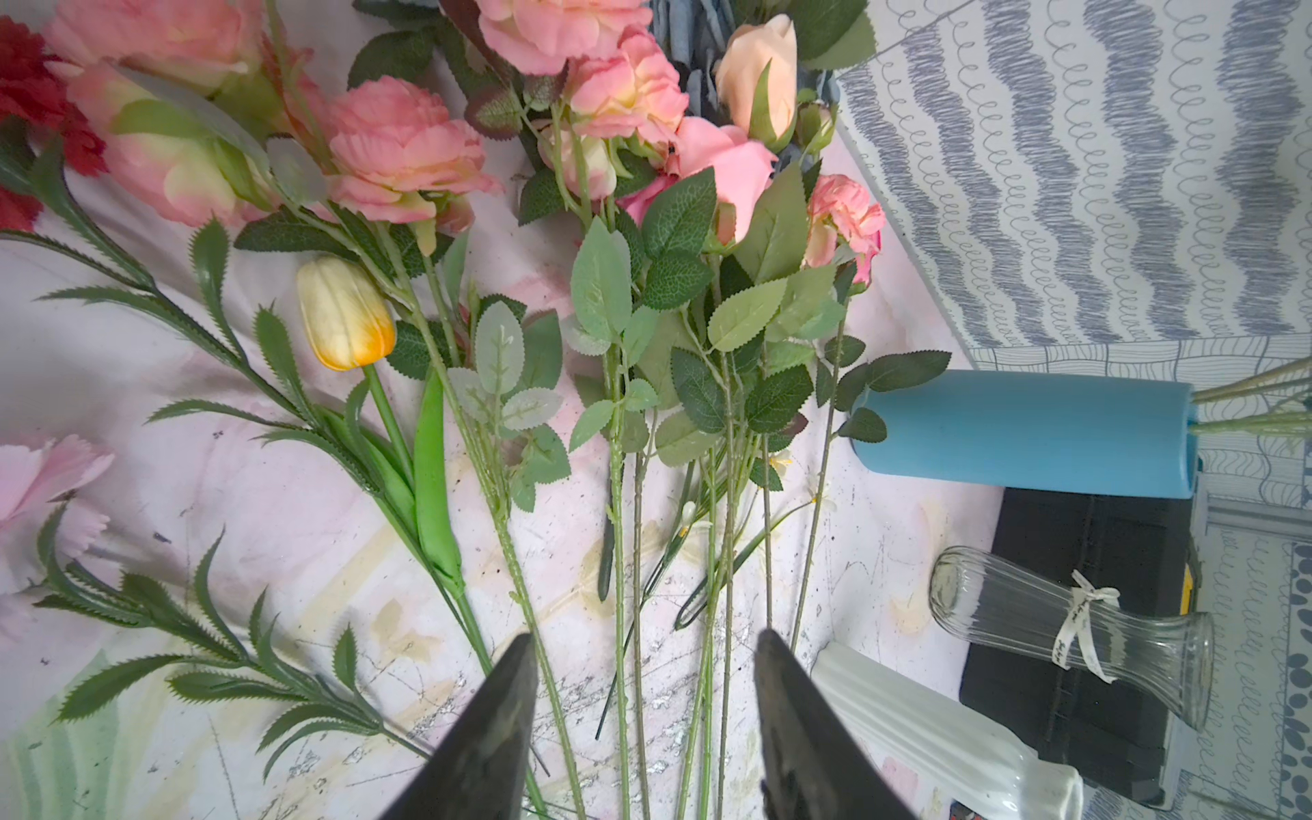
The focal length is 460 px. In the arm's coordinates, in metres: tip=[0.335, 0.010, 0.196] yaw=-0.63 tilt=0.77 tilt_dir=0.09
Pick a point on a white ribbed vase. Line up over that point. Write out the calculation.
White ribbed vase: at (959, 747)
Spot straight below the gripper: (450, 509)
Error right in the image ≈ 0.321 m
Error up in the image ≈ -0.184 m
Image right, in the arm's axes = (cos(yaw), sin(yaw)) = (cos(-0.63), sin(-0.63)) = (0.808, -0.589)
Image up, in the arm's axes = (-sin(yaw), cos(yaw)) = (0.589, 0.808)
Move = error right · image right + error up · image up = 0.321 · (0.808, -0.589) + (-0.184) · (0.589, 0.808) = (0.151, -0.338) m
New position = tip + move = (0.335, 0.010) + (0.151, -0.338) = (0.486, -0.328) m
Distance to move = √(0.151² + (-0.338)²) = 0.370 m
Lined up already (within 0.02 m)? 0.370 ≥ 0.02, so no
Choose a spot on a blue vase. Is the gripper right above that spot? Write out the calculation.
Blue vase: at (1036, 431)
Spot straight below the gripper: (450, 509)
Error right in the image ≈ 0.368 m
Error up in the image ≈ 0.028 m
Image right, in the arm's axes = (cos(yaw), sin(yaw)) = (cos(-0.63), sin(-0.63)) = (0.808, -0.589)
Image up, in the arm's axes = (-sin(yaw), cos(yaw)) = (0.589, 0.808)
Move = error right · image right + error up · image up = 0.368 · (0.808, -0.589) + 0.028 · (0.589, 0.808) = (0.314, -0.194) m
New position = tip + move = (0.335, 0.010) + (0.314, -0.194) = (0.649, -0.184) m
Distance to move = √(0.314² + (-0.194)²) = 0.369 m
Lined up (within 0.02 m)? 0.369 ≥ 0.02, so no
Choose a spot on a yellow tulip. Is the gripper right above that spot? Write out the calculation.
Yellow tulip: at (344, 309)
Spot straight below the gripper: (450, 509)
Error right in the image ≈ -0.045 m
Error up in the image ≈ 0.086 m
Image right, in the arm's axes = (cos(yaw), sin(yaw)) = (cos(-0.63), sin(-0.63)) = (0.808, -0.589)
Image up, in the arm's axes = (-sin(yaw), cos(yaw)) = (0.589, 0.808)
Move = error right · image right + error up · image up = -0.045 · (0.808, -0.589) + 0.086 · (0.589, 0.808) = (0.014, 0.096) m
New position = tip + move = (0.335, 0.010) + (0.014, 0.096) = (0.349, 0.106) m
Distance to move = √(0.014² + 0.096²) = 0.097 m
Lined up (within 0.02 m)? 0.097 ≥ 0.02, so no
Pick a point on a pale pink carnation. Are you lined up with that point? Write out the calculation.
Pale pink carnation: at (626, 98)
Spot straight below the gripper: (450, 509)
Error right in the image ≈ 0.052 m
Error up in the image ≈ 0.172 m
Image right, in the arm's axes = (cos(yaw), sin(yaw)) = (cos(-0.63), sin(-0.63)) = (0.808, -0.589)
Image up, in the arm's axes = (-sin(yaw), cos(yaw)) = (0.589, 0.808)
Move = error right · image right + error up · image up = 0.052 · (0.808, -0.589) + 0.172 · (0.589, 0.808) = (0.143, 0.108) m
New position = tip + move = (0.335, 0.010) + (0.143, 0.108) = (0.478, 0.118) m
Distance to move = √(0.143² + 0.108²) = 0.179 m
Lined up (within 0.02 m)? 0.179 ≥ 0.02, so no
